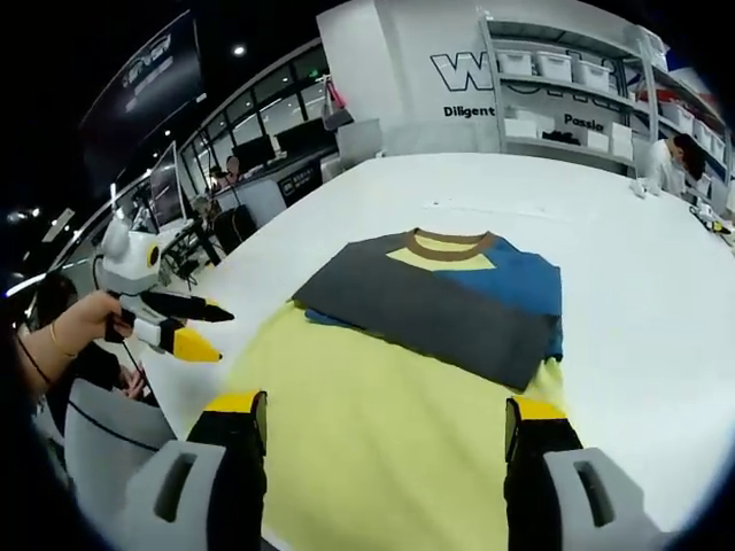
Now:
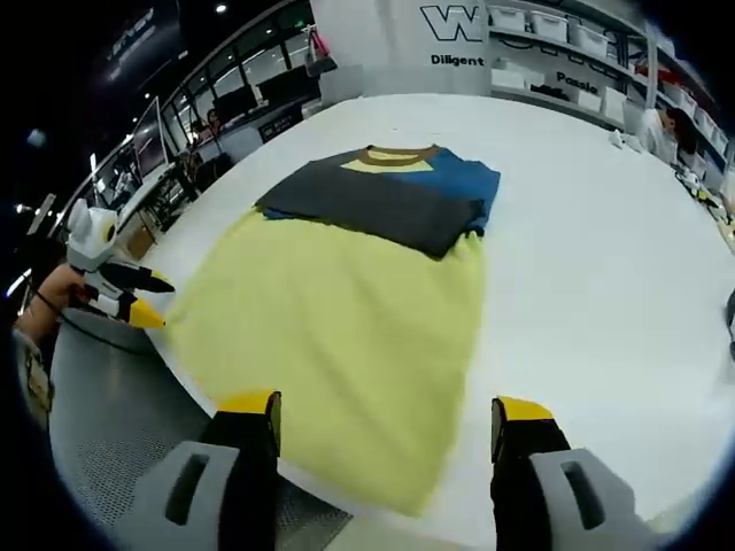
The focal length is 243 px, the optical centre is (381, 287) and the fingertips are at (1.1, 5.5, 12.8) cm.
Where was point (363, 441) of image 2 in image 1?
out of view
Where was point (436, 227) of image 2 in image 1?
[518, 356]
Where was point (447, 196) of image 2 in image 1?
[519, 310]
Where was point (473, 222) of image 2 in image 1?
[553, 346]
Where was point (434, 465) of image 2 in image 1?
out of view
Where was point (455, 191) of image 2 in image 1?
[525, 300]
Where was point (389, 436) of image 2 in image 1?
out of view
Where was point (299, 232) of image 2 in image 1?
[353, 346]
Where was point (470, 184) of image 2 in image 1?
[538, 289]
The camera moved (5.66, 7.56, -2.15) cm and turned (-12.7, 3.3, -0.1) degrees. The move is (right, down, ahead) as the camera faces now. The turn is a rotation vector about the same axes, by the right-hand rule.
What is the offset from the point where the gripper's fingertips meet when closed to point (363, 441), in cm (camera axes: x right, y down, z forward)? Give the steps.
Same point in image 1: out of view, so can't triangulate
Estimated depth ≈ 13.4 cm
Right of the camera ≈ -1.2 cm
Down from the camera ≈ 10.0 cm
From the fingertips = (right, down, depth) − fingertips = (-1.2, 10.0, 13.4) − (1.1, 5.5, 12.8) = (-2.3, 4.5, 0.6) cm
Between the fingers? no
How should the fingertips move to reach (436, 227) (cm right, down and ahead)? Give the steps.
Same point in image 1: (518, 356)
Lens distortion: too large to triangulate
Estimated depth ≈ 22.7 cm
Right of the camera ≈ 5.4 cm
Down from the camera ≈ -5.8 cm
From the fingertips = (right, down, depth) − fingertips = (5.4, -5.8, 22.7) − (1.1, 5.5, 12.8) = (4.3, -11.3, 9.9) cm
Between the fingers? no
